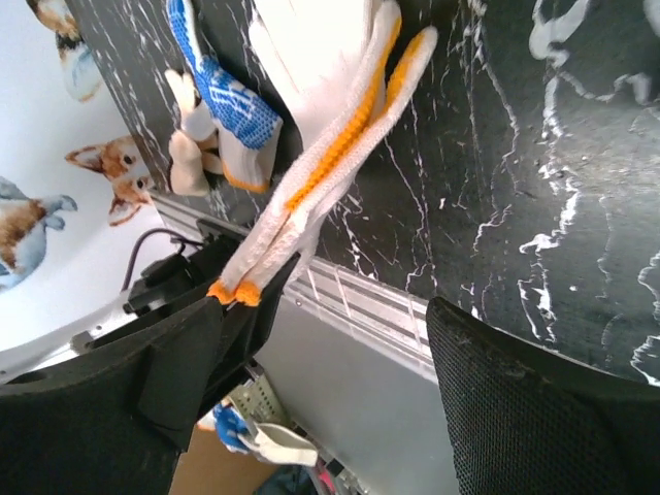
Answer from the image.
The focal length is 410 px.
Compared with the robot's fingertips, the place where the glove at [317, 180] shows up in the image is higher.
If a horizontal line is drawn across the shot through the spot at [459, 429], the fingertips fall above it.
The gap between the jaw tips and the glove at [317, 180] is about 0.076 m.
